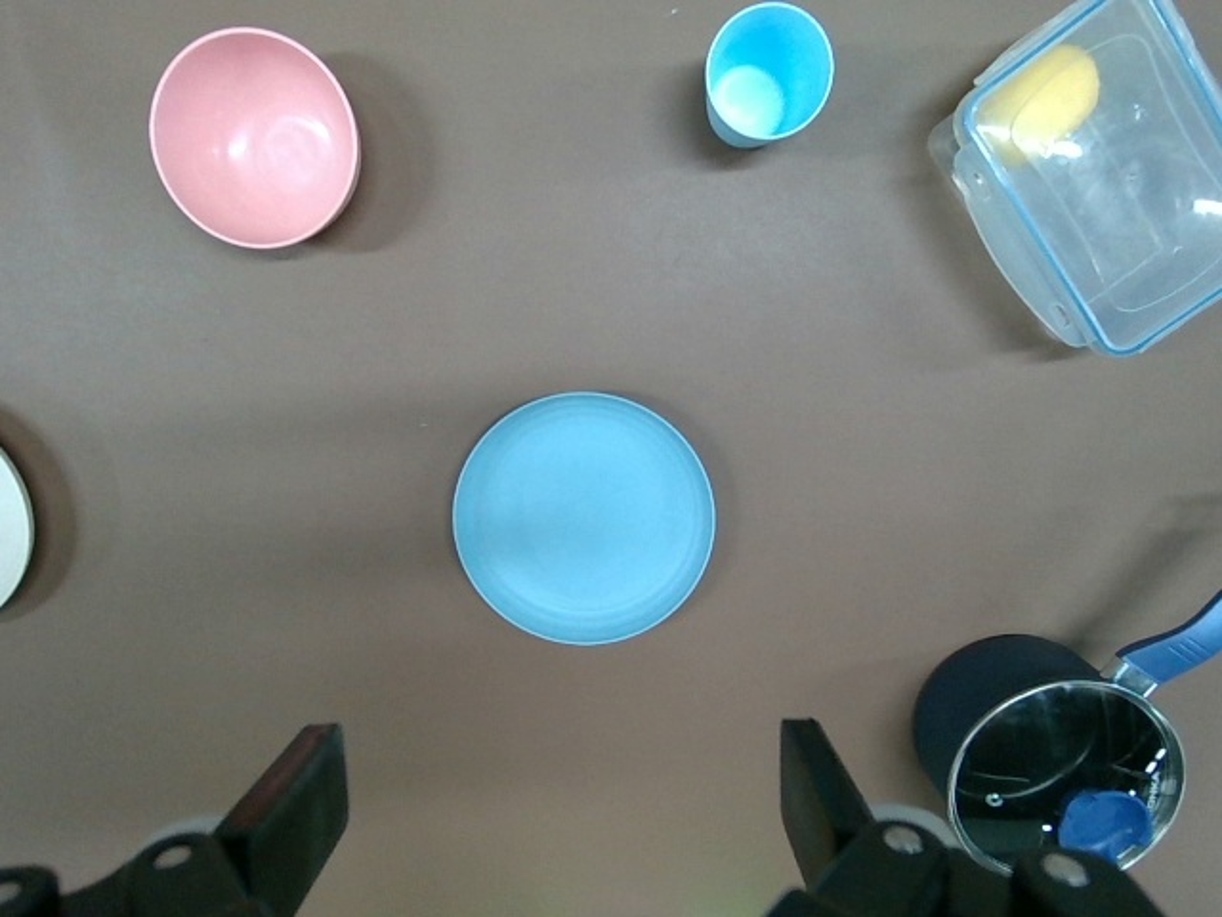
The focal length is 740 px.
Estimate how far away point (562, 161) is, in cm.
53.1
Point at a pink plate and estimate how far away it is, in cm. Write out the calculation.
Location: (252, 125)
Edges: (163, 183), (342, 93)
Size in pixels = √((342 - 163)² + (183 - 93)²) = 200 px
Physical size ≈ 13.7 cm
Depth = focal length · physical size / size in pixels = 740 · 13.7 / 200 = 50.7 cm
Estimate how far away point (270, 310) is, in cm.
55.7
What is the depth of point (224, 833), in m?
0.114
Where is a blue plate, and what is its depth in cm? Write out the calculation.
Location: (583, 497)
Edges: (468, 575), (699, 460)
Size in pixels = √((699 - 468)² + (575 - 460)²) = 258 px
Physical size ≈ 20.2 cm
Depth = focal length · physical size / size in pixels = 740 · 20.2 / 258 = 57.9 cm
